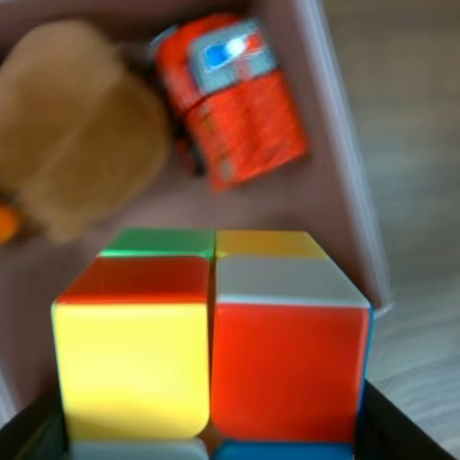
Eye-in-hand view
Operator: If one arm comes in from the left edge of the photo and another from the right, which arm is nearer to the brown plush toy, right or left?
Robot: left
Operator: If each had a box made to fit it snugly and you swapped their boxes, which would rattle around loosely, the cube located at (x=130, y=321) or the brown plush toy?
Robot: the cube
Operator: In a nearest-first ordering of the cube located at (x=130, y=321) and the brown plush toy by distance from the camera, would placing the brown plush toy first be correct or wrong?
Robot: wrong
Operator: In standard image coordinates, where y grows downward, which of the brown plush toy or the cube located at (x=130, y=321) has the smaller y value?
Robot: the brown plush toy
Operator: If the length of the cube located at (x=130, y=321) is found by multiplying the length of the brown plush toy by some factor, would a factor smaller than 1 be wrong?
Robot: no
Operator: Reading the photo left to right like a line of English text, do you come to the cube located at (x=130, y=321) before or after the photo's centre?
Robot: before
